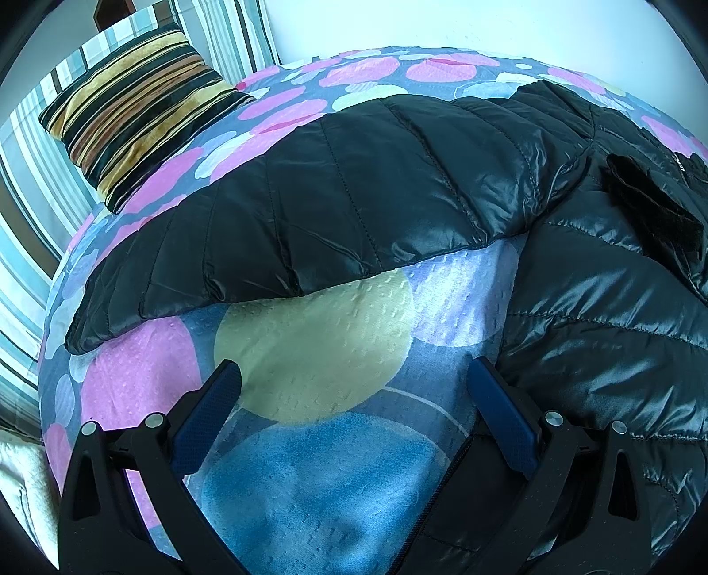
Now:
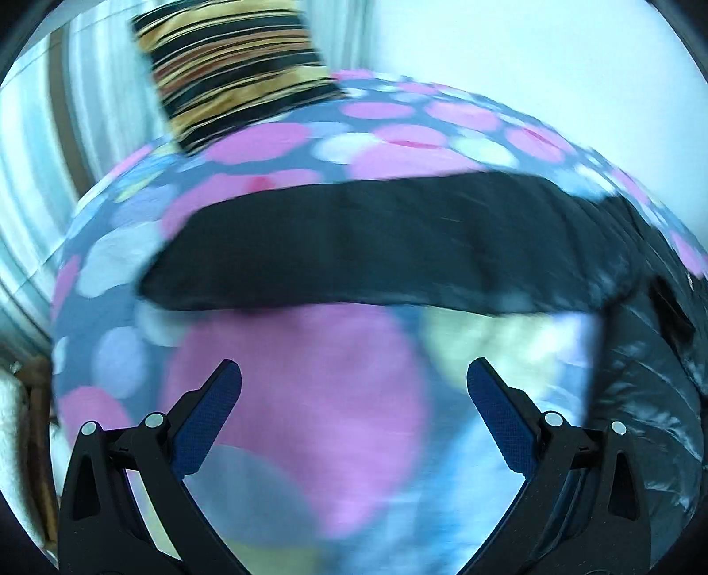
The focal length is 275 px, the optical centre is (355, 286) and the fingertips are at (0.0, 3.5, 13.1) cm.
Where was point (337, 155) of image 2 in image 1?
[210, 168]
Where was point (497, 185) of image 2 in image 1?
[326, 131]
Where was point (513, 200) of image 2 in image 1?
[336, 139]
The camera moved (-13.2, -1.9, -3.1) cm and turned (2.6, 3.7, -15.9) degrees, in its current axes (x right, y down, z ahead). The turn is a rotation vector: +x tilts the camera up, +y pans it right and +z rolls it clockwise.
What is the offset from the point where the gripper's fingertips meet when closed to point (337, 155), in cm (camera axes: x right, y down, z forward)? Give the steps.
In image 1: (210, 168)
Lens distortion: too large to triangulate
Depth ~ 31.0 cm
Right of the camera ~ -2.2 cm
Down from the camera ~ -16.1 cm
Offset = (right, down, depth) - fingertips = (-2.2, -16.1, 31.0) - (0.0, 3.5, 13.1) = (-2.2, -19.6, 17.9) cm
Between the fingers? no
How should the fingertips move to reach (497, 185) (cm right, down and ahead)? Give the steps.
In image 1: (326, 131)
Lens distortion: too large to triangulate
Depth ~ 21.2 cm
Right of the camera ~ 12.8 cm
Down from the camera ~ -9.1 cm
Offset = (right, down, depth) - fingertips = (12.8, -9.1, 21.2) - (0.0, 3.5, 13.1) = (12.8, -12.6, 8.1) cm
Between the fingers? no
